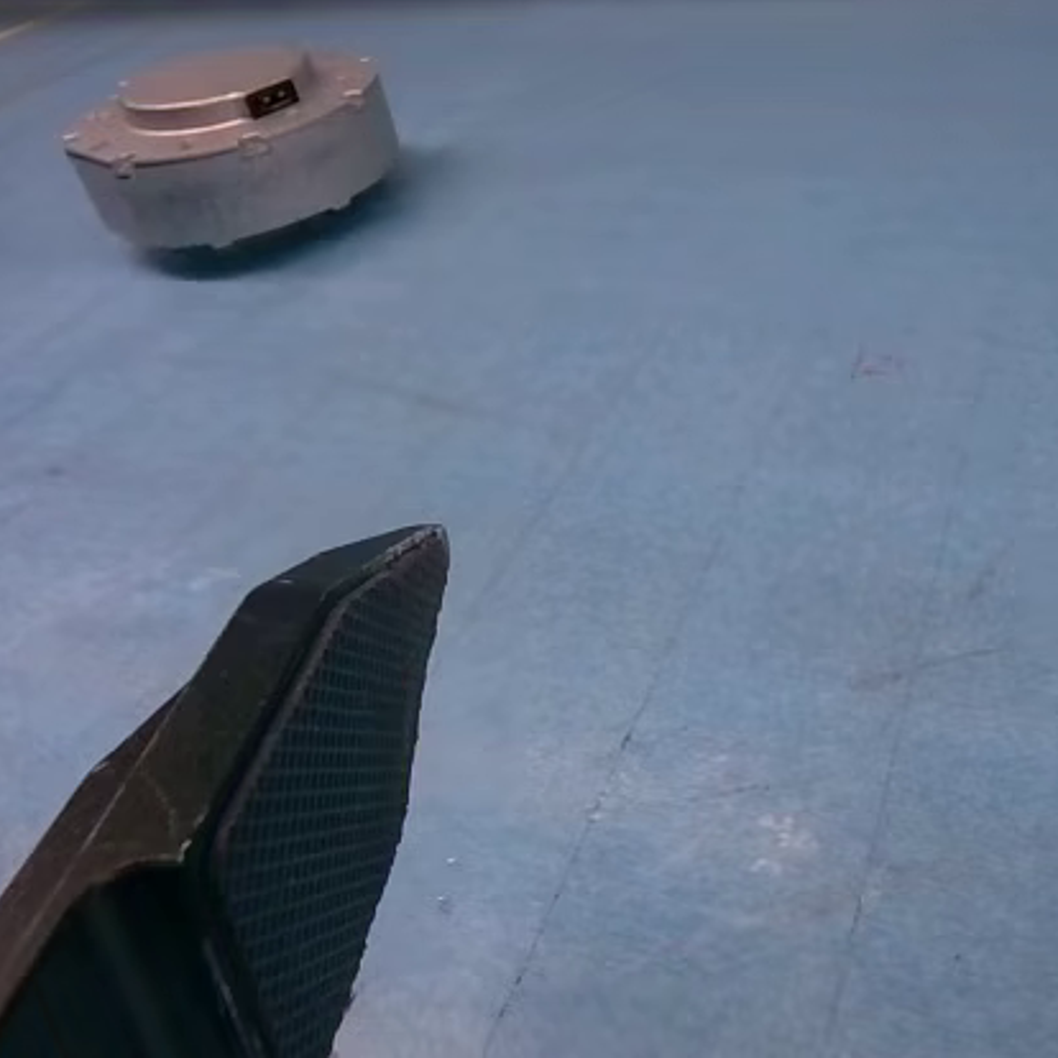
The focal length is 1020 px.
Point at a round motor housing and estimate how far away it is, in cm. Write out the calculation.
Pixel: (218, 149)
Opposite edges: (87, 190), (381, 93)
Size in the image = sqrt((381 - 87)^2 + (190 - 93)^2) = 310 px
True size: about 9.5 cm
Distance from the camera = focal length * true size / size in the image = 1020 * 9.5 / 310 = 31.3 cm
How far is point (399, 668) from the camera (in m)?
0.089
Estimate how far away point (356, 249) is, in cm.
32.0
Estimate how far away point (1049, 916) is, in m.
0.128
